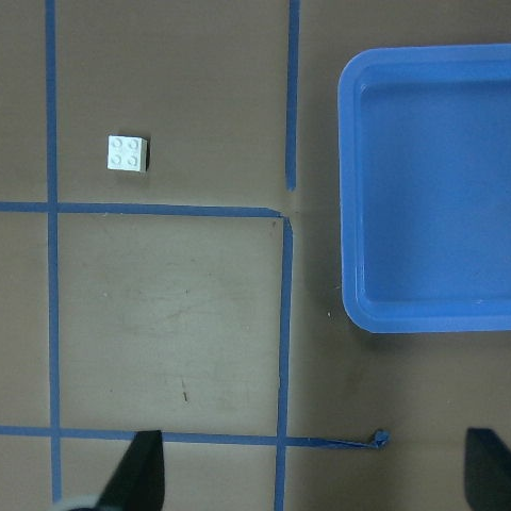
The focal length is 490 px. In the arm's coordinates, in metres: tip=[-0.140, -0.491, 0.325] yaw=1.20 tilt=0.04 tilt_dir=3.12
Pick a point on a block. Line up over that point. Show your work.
Block: pixel (125, 149)
Spot straight below the gripper: (298, 289)
Gap right in the image ≈ -0.166 m
Gap up in the image ≈ 0.143 m
Image right, in the arm's axes = (cos(yaw), sin(yaw)) = (cos(1.20), sin(1.20)) = (0.362, 0.932)
Image up, in the arm's axes = (-sin(yaw), cos(yaw)) = (-0.932, 0.362)
Move = gap right × image right + gap up × image up = -0.166 × (0.362, 0.932) + 0.143 × (-0.932, 0.362) = (-0.193, -0.103) m
Goal = tip + move = (-0.140, -0.491) + (-0.193, -0.103) = (-0.333, -0.594) m
Length of the move = √((-0.193)² + (-0.103)²) = 0.219 m
Already lined up (within 0.02 m)? 0.219 ≥ 0.02, so no
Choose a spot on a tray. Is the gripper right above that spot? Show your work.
Tray: pixel (478, 149)
Spot straight below the gripper: (298, 289)
Gap right in the image ≈ 0.179 m
Gap up in the image ≈ 0.136 m
Image right, in the arm's axes = (cos(yaw), sin(yaw)) = (cos(1.20), sin(1.20)) = (0.362, 0.932)
Image up, in the arm's axes = (-sin(yaw), cos(yaw)) = (-0.932, 0.362)
Move = gap right × image right + gap up × image up = 0.179 × (0.362, 0.932) + 0.136 × (-0.932, 0.362) = (-0.062, 0.216) m
Goal = tip + move = (-0.140, -0.491) + (-0.062, 0.216) = (-0.202, -0.275) m
Length of the move = √((-0.062)² + 0.216²) = 0.225 m
Lined up (within 0.02 m)? 0.225 ≥ 0.02, so no
